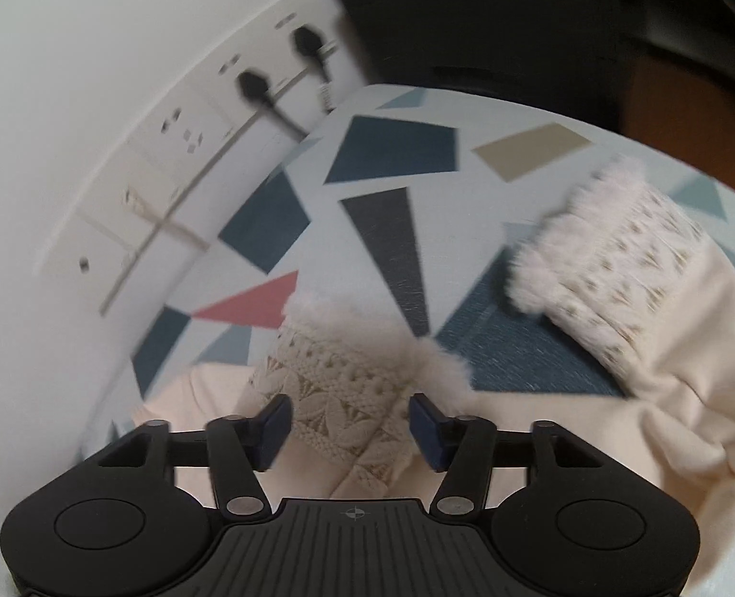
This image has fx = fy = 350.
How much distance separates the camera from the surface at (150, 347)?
It's 33.1 centimeters away.
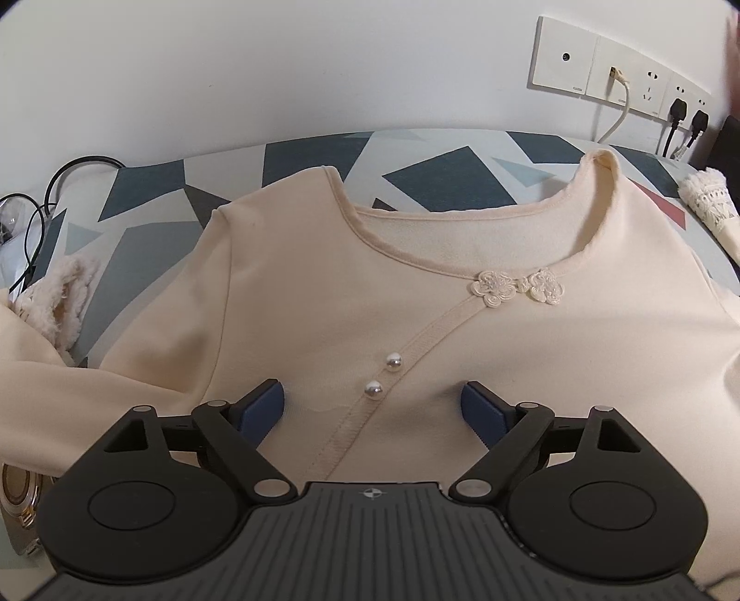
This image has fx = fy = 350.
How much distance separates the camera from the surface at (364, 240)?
It's 18.4 centimeters away.
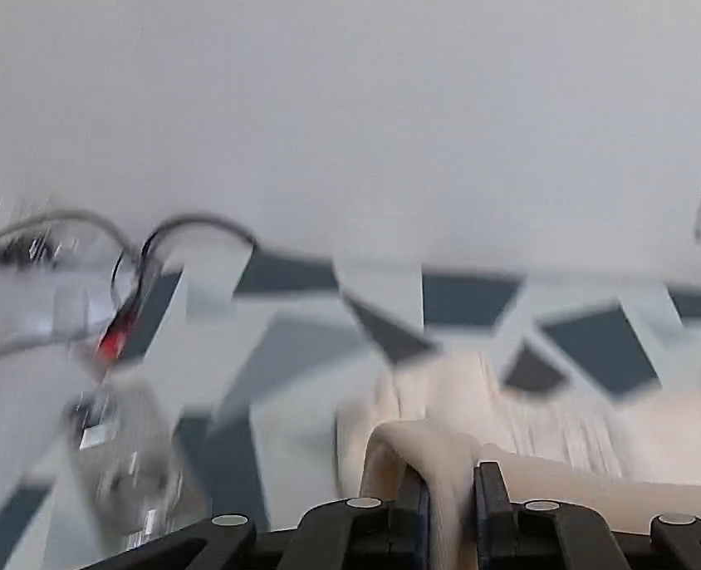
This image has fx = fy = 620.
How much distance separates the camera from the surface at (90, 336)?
It's 54.2 centimeters away.
